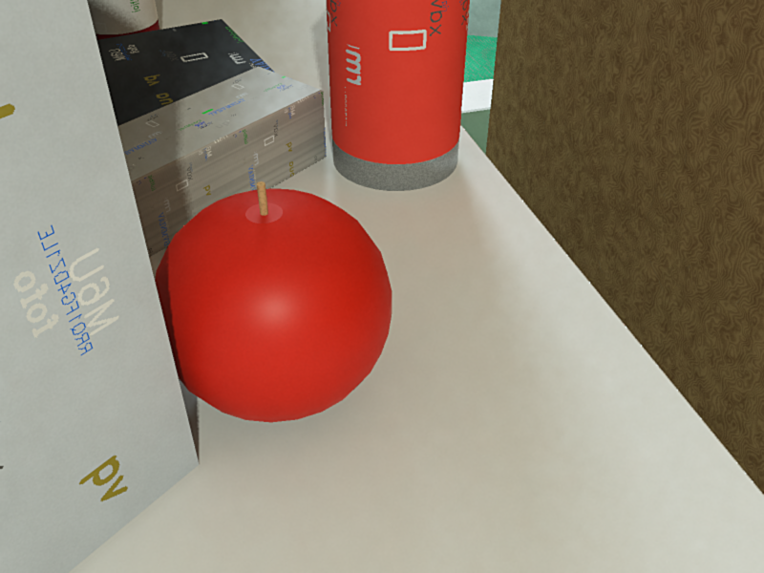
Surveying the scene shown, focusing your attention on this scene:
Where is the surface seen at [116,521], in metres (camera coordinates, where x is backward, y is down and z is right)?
(-0.220, 0.069, -0.078)

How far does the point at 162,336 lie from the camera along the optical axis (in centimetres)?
20.4

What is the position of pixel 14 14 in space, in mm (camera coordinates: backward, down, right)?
(-139, -50, -68)

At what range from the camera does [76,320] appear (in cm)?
17.9

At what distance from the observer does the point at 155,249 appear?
1.075 ft

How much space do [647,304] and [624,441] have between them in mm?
509

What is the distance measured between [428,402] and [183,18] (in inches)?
16.14

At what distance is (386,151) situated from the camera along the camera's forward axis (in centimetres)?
35.7

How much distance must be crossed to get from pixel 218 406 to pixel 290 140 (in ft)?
0.572

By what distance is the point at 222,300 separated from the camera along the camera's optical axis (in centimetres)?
21.2

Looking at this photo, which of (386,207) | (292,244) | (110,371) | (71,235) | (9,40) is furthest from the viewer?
(386,207)

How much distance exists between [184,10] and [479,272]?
1.225ft

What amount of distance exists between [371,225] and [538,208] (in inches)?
23.92

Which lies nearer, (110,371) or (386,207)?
(110,371)

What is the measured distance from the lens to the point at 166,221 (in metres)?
0.326

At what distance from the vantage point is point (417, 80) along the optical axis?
0.335 metres

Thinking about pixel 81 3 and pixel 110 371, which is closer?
pixel 81 3

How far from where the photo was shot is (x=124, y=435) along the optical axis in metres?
0.208

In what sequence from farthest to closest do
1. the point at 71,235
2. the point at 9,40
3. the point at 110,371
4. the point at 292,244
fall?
the point at 292,244
the point at 110,371
the point at 71,235
the point at 9,40

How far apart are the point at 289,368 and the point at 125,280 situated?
0.054m

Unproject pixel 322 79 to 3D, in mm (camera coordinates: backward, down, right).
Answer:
(-472, -130, -37)

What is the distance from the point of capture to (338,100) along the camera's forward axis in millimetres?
356

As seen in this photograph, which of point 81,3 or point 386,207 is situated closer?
point 81,3
